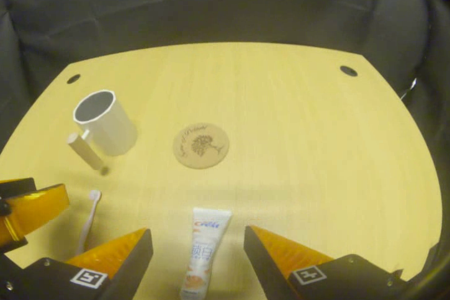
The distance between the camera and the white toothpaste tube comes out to 218 mm.
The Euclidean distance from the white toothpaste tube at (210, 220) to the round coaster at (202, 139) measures 160 mm.
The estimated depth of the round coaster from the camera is 335 mm.
